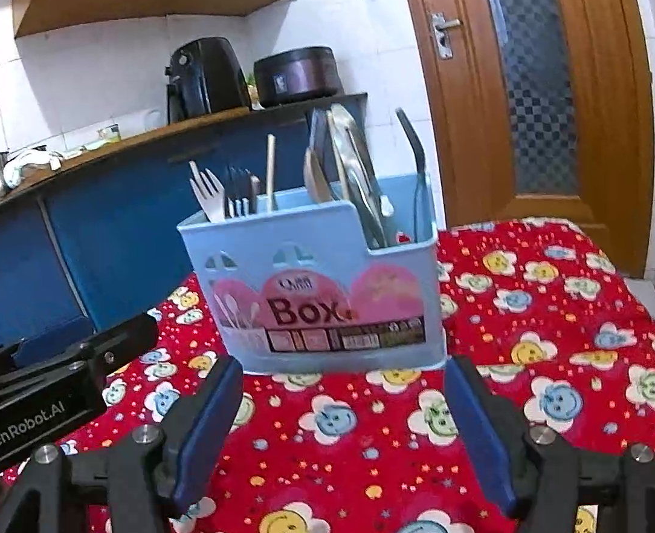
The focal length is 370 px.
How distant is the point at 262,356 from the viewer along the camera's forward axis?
300 millimetres

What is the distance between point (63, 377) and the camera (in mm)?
95

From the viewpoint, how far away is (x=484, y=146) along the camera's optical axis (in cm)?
123.9

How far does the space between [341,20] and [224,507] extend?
1.596m

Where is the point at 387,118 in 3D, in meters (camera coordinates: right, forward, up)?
(0.240, 1.404, 0.597)

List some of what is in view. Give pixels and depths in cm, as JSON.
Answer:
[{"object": "box", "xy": [322, 293], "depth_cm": 25.3}]

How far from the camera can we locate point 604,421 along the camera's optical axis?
6.36 inches

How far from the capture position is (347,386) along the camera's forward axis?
0.852 feet

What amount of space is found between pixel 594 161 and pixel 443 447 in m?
1.314

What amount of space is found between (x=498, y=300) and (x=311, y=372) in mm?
187

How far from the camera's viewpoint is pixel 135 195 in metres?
0.667

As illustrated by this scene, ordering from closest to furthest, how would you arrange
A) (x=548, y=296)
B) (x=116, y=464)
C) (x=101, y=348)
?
(x=116, y=464) → (x=101, y=348) → (x=548, y=296)

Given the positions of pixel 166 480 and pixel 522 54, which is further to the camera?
pixel 522 54

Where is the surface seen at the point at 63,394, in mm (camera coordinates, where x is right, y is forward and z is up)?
(-87, 94, -42)

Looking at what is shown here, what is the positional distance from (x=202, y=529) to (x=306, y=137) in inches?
44.08

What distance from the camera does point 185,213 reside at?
0.780 metres

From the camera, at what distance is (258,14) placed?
4.672ft

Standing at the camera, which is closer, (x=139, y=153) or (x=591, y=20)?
(x=139, y=153)
